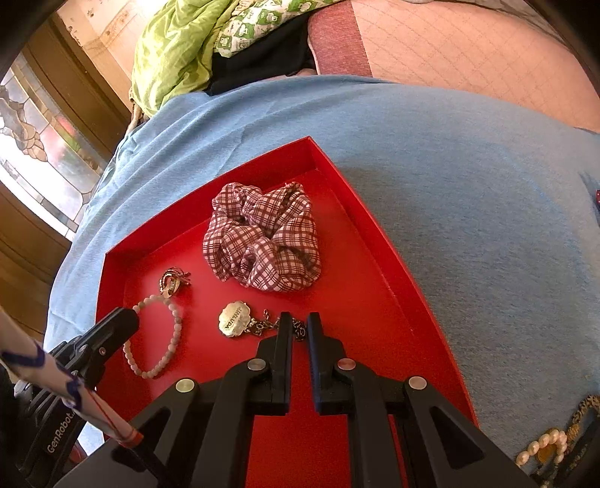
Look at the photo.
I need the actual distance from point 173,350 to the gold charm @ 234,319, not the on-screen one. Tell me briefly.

Somewhere around 0.062 m.

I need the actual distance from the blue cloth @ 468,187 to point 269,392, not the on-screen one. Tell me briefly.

Somewhere around 0.197 m.

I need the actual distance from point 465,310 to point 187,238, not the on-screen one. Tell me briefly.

Somewhere around 0.229 m.

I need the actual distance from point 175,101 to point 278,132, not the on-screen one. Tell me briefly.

Somewhere around 0.327 m.

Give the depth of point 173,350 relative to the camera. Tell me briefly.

0.148 m.

